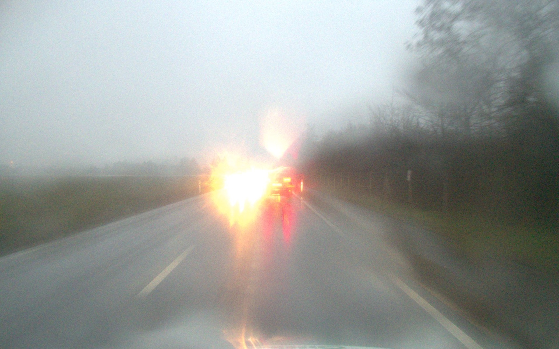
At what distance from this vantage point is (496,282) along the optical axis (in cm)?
765

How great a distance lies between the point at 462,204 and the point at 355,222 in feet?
20.4

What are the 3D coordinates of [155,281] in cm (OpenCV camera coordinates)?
(-179, 146, 655)

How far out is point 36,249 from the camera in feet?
32.9

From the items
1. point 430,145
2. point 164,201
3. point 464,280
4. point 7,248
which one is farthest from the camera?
point 164,201

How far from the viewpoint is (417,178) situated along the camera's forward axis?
83.2ft

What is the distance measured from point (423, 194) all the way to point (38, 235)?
55.4ft

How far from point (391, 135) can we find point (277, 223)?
753 cm

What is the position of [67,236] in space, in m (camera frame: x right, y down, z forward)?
(-6.01, 1.72, 13.06)

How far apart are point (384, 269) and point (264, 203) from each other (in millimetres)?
17821

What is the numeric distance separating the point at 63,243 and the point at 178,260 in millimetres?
4491

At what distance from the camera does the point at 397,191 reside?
27.5m

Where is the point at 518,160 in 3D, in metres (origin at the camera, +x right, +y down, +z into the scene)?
(8.04, -0.37, 16.15)

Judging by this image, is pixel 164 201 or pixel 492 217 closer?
pixel 492 217

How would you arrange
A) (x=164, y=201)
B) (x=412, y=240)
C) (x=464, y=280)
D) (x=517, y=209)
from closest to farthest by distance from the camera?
(x=464, y=280)
(x=412, y=240)
(x=517, y=209)
(x=164, y=201)

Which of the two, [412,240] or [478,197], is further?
[478,197]

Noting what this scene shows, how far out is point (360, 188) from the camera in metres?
40.5

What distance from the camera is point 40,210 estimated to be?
3304 centimetres

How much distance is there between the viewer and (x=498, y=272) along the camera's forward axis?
824cm

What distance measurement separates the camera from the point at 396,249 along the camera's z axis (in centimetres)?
997

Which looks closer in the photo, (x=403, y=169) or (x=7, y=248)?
(x=7, y=248)

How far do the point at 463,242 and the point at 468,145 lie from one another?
33.3 feet

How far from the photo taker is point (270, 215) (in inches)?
1002
